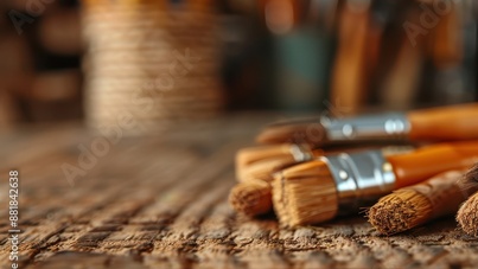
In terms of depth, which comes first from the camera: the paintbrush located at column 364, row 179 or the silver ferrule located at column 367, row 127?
The paintbrush, I think.
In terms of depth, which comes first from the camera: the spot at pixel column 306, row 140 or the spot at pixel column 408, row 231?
The spot at pixel column 408, row 231, I think.
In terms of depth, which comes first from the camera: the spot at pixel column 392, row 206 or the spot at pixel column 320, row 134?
The spot at pixel column 392, row 206, I think.
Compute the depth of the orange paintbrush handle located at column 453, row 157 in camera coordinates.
Close to 37.1 cm.
